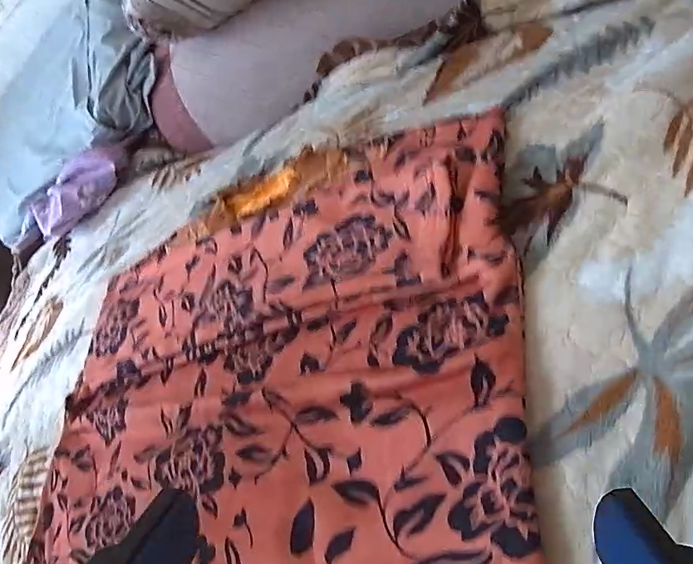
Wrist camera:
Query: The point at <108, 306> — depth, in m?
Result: around 0.561 metres
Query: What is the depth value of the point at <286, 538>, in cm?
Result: around 26.6 centimetres
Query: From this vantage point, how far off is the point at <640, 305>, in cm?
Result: around 24.6 centimetres
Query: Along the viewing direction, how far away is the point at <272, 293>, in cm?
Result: around 41.5 centimetres
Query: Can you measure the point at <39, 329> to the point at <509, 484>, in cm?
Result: around 78.6 centimetres
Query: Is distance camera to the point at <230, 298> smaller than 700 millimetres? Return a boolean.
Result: true
